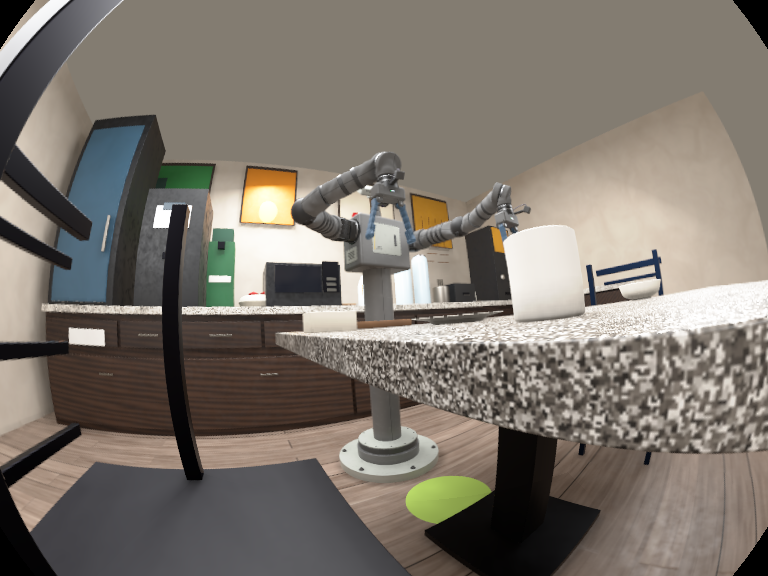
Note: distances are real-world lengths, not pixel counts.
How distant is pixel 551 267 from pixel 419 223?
3819mm

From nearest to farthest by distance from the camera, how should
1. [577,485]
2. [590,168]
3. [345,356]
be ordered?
1. [345,356]
2. [577,485]
3. [590,168]

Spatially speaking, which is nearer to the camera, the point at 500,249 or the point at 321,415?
the point at 321,415

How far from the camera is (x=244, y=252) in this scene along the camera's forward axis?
9.030 ft

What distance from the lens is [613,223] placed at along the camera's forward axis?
2355 mm

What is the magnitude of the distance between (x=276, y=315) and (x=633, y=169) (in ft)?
13.111

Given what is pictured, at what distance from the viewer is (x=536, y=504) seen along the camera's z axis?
0.520 metres

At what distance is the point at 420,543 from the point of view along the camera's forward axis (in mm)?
606

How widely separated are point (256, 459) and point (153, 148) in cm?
269.3

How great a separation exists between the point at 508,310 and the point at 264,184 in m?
3.289

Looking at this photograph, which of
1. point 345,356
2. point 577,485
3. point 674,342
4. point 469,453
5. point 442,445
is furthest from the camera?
point 442,445

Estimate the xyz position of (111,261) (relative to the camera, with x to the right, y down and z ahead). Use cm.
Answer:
(-196.7, -19.1, 125.7)

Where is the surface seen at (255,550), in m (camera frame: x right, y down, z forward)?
(-0.135, 0.276, 0.167)

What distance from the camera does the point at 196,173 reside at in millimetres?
2486

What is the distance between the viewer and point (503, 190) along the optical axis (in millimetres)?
908

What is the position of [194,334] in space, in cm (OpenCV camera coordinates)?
(-126.3, 31.0, 149.5)

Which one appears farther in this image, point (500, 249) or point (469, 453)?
point (500, 249)

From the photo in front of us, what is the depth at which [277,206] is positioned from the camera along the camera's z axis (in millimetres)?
2946

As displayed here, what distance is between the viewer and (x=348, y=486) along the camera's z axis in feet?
3.307

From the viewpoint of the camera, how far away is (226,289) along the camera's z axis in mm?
1857

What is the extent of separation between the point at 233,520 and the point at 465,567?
0.715 metres

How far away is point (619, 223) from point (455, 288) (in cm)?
220.0

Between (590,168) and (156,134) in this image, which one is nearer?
(156,134)
